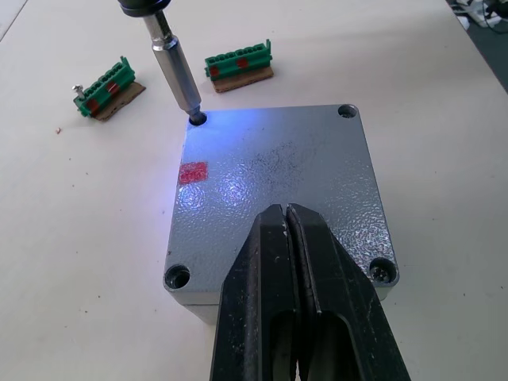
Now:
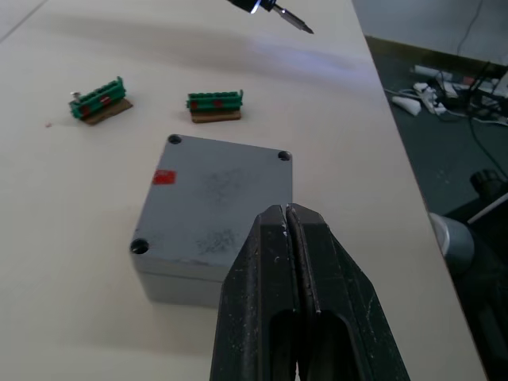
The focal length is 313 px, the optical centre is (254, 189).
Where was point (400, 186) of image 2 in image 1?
[498, 121]
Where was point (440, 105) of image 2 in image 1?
[493, 14]
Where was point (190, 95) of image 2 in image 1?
[207, 60]
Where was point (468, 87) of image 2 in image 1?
out of view
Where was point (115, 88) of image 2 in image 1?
[121, 71]
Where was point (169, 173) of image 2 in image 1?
[198, 166]
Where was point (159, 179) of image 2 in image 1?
[187, 177]
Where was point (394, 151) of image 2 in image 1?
[479, 76]
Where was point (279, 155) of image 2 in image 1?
[340, 112]
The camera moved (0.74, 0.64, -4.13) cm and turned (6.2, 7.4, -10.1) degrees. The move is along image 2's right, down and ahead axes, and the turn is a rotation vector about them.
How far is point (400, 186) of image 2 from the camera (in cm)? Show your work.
Same point in image 1: (498, 121)
Lens distortion: small
Corrected for the turn = (498, 121) rotated by (-6.2, -7.4, 10.1) degrees = (441, 196)
Disparity in x = 441 - 400 = 41 px
Pixels from centre = 441 - 254 = 187 px
Depth = (focal length * move right - pixels from centre * move ahead) / disparity = (313 * 0.74 - 187 * (-4.13)) / 41 = (231.62 - (-772.31)) / 41 = 1003.93 / 41 = 24.5 cm
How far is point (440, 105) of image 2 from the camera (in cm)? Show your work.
Same point in image 1: (493, 14)
Lens distortion: small
Corrected for the turn = (493, 14) rotated by (-6.2, -7.4, 10.1) degrees = (446, 103)
Disparity in x = 446 - 440 = 6 px, too small to triangulate
Depth ≈ 139.2 cm
